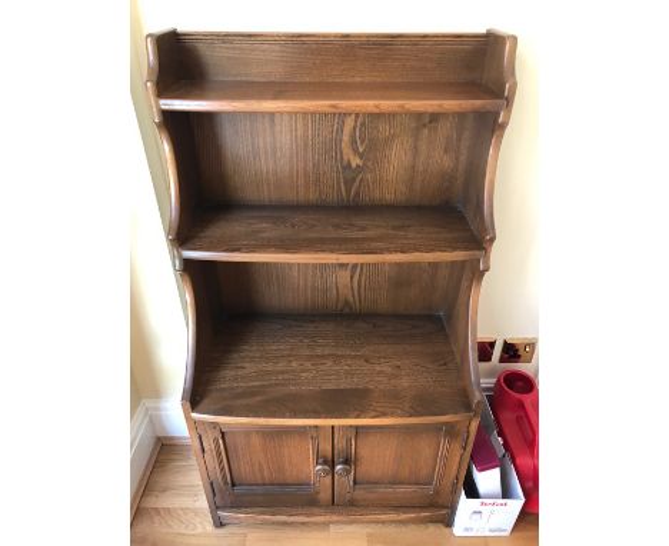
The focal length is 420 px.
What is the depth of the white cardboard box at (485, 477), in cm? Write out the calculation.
Endpoints: (488, 403), (452, 533)
Physical span: about 39.9 cm
Span in pixels = sqrt((488 - 452)^2 + (533 - 403)^2) = 135 px
Distance = focal length * physical span / span in pixels = 420 * 39.9 / 135 = 124.1 cm
